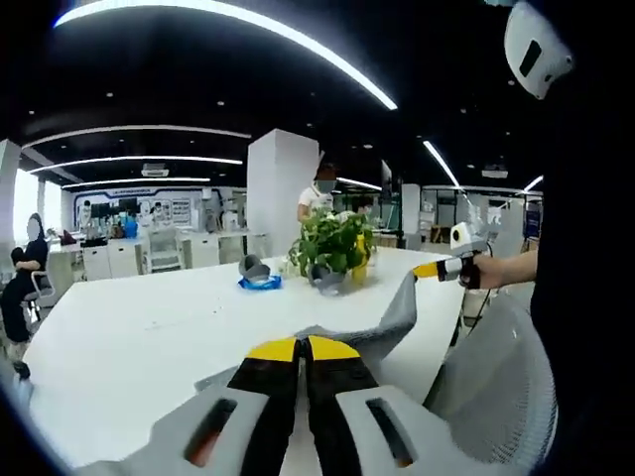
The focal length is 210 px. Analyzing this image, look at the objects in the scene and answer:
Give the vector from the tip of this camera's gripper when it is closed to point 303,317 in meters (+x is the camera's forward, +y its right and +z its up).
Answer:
(0.465, -0.018, -0.173)

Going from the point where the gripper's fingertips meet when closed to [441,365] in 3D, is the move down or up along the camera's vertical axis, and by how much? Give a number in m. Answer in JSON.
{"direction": "down", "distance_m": 0.213}

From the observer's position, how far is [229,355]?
0.385 metres

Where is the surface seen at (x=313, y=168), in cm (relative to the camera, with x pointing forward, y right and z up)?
(401.2, 5.5, 146.3)

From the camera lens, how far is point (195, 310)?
576mm

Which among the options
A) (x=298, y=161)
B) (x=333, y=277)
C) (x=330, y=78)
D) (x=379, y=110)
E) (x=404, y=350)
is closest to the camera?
(x=404, y=350)

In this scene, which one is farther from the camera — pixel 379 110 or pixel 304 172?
pixel 304 172

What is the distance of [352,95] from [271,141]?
1696 mm

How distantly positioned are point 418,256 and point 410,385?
4.484 feet

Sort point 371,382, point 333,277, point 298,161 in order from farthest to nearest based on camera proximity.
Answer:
1. point 298,161
2. point 333,277
3. point 371,382

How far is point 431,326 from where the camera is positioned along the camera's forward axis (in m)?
0.487

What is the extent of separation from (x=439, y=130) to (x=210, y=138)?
4.803 metres

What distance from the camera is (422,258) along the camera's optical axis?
1.422 meters

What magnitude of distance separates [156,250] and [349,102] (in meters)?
3.584

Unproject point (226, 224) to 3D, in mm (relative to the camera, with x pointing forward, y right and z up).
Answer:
(3643, -1534, 312)

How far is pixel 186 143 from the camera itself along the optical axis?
150.74 inches

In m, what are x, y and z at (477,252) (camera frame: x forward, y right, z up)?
(0.310, 0.324, -0.021)

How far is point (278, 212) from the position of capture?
3572 millimetres

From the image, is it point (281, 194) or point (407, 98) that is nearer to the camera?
point (407, 98)

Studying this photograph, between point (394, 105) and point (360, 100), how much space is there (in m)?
0.680

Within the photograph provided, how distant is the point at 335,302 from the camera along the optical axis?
2.304ft

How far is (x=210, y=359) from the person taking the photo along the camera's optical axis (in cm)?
36.1

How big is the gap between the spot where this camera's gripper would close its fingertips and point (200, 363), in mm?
371

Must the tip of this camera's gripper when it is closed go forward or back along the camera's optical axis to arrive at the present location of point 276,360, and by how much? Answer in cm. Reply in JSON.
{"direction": "back", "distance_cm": 4.2}

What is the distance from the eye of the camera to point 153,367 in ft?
0.924

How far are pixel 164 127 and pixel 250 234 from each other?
2.763 metres

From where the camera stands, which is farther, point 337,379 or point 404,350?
point 404,350
